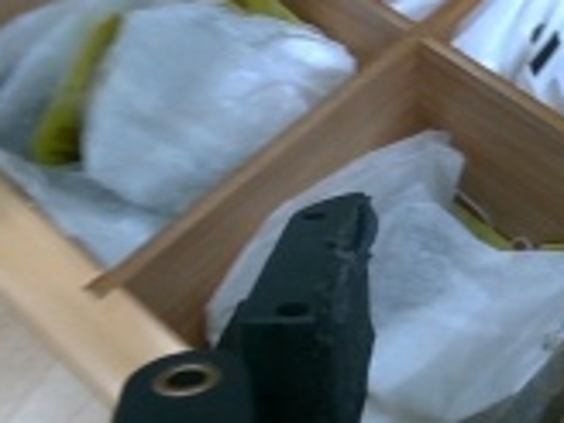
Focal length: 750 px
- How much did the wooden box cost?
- Can't tell from the photo.
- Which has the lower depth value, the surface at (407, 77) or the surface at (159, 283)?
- the surface at (159, 283)
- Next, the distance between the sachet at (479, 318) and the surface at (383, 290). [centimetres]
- ~1.7 cm
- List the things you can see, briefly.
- Wooden divided box, whitish plastic packets, black gripper, pale floor
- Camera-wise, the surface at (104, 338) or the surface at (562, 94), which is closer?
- the surface at (104, 338)
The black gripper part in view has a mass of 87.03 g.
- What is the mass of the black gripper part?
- The black gripper part has a mass of 87.03 g.
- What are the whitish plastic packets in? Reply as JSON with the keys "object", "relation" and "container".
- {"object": "whitish plastic packets", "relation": "in", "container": "wooden box compartments"}
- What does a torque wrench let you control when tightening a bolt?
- The amount of torque applied
